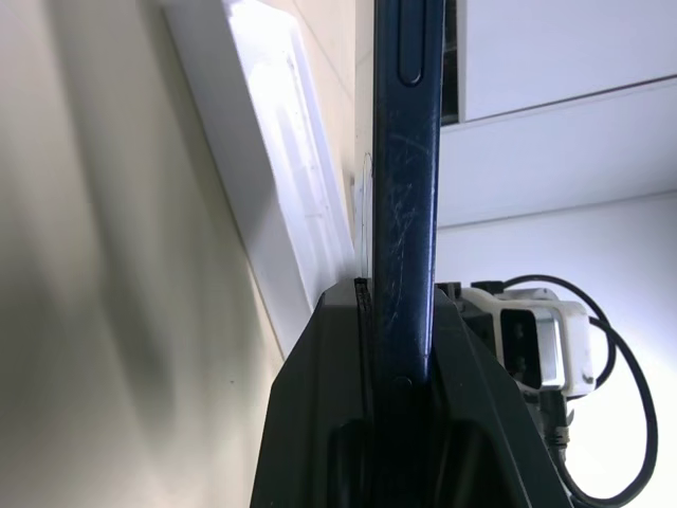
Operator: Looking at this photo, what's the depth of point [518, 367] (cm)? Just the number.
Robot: 22.5
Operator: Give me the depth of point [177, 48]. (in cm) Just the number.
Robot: 14.8
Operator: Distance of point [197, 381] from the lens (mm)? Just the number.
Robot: 132
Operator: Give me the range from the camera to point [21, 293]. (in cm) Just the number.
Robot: 8.3
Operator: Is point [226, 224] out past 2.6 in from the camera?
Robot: Yes
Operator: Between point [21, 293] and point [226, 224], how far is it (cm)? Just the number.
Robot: 8.5
